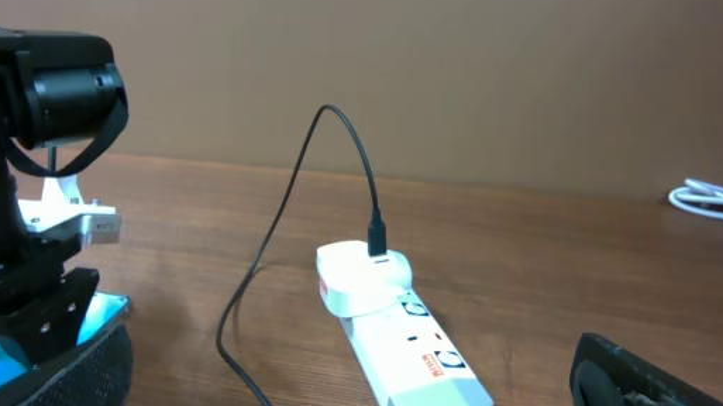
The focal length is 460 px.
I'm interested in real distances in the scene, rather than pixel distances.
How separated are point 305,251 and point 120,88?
0.795 feet

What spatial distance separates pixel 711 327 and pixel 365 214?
0.34 meters

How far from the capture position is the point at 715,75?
1.758ft

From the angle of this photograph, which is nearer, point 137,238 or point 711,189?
point 137,238

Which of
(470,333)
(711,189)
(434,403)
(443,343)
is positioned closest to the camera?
(434,403)

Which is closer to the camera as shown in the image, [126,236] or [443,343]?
[443,343]

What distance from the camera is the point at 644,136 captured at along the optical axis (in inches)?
22.86

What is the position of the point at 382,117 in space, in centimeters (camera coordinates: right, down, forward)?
(2.9, -11.6, 61.8)

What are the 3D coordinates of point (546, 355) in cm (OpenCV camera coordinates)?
(14.1, 11.7, 35.6)

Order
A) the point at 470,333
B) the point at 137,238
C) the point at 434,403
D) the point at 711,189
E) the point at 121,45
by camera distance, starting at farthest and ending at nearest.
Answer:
the point at 121,45
the point at 711,189
the point at 137,238
the point at 470,333
the point at 434,403

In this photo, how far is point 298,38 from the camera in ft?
1.92

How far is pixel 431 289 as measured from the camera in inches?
16.68

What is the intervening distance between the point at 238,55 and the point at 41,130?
15.47 inches

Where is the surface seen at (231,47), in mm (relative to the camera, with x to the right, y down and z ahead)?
(-174, -209, 602)

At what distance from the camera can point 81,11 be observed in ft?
2.00

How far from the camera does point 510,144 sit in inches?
24.02

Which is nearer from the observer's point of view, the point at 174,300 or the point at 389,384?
the point at 389,384

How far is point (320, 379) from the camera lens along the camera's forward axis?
1.073ft

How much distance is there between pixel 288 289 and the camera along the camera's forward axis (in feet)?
1.36

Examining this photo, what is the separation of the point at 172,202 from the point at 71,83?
12.37 inches

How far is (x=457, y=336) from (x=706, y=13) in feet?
1.53

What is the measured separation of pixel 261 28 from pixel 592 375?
0.59 metres

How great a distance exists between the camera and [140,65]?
0.63 m
